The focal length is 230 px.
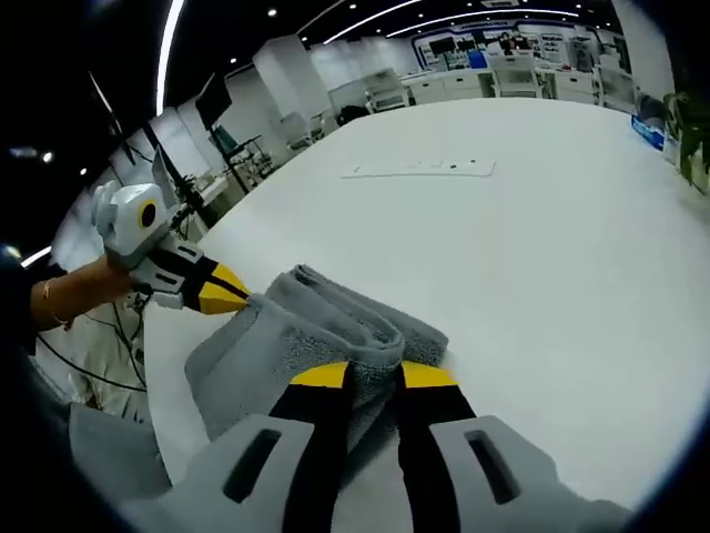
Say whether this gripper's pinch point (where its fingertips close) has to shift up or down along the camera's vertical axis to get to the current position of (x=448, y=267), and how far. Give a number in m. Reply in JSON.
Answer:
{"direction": "up", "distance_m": 0.048}

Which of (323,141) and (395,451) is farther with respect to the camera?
(323,141)

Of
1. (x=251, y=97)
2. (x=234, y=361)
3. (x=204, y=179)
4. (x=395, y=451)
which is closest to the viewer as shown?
(x=395, y=451)

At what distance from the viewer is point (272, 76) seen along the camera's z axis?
3.057 m

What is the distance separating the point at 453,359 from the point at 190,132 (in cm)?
529.7

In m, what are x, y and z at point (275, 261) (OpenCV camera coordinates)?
(-0.131, 0.005, 0.319)

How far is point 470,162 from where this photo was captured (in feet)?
1.031

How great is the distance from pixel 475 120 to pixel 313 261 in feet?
1.644

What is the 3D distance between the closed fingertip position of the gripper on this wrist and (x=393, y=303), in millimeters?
70

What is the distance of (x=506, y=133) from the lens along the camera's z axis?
35.0 cm

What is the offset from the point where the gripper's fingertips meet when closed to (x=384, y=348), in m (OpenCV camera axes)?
(-0.002, -0.006, -0.006)

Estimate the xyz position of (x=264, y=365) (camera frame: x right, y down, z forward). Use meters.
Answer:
(-0.077, 0.081, 0.152)

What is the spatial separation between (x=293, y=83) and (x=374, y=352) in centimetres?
452.4

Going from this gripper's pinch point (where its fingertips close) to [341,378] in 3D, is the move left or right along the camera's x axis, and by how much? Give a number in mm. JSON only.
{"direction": "left", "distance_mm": 22}

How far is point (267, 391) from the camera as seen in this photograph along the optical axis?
139 mm

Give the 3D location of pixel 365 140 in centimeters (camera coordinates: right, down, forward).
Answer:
(-0.4, -33.2, 60.6)

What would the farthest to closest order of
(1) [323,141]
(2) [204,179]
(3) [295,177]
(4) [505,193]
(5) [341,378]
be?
1. (2) [204,179]
2. (1) [323,141]
3. (3) [295,177]
4. (4) [505,193]
5. (5) [341,378]

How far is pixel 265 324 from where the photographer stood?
177mm

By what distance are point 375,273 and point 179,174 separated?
3.110 ft

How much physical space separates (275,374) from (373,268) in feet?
0.447

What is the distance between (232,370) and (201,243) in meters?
0.604

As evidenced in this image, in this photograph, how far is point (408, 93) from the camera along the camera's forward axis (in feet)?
7.230

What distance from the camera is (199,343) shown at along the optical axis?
257 millimetres

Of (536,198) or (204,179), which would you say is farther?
(204,179)

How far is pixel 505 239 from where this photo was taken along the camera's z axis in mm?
193

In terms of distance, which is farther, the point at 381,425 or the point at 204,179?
the point at 204,179

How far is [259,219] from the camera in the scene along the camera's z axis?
0.481 m
